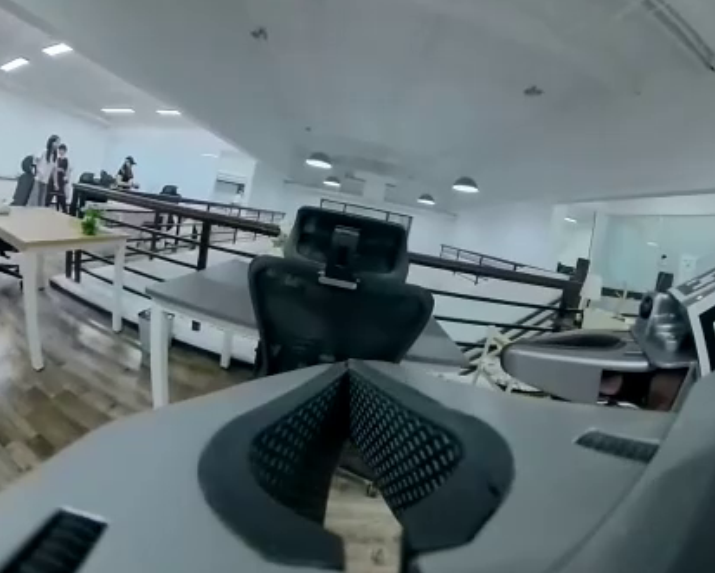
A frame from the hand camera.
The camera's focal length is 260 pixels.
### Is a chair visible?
yes

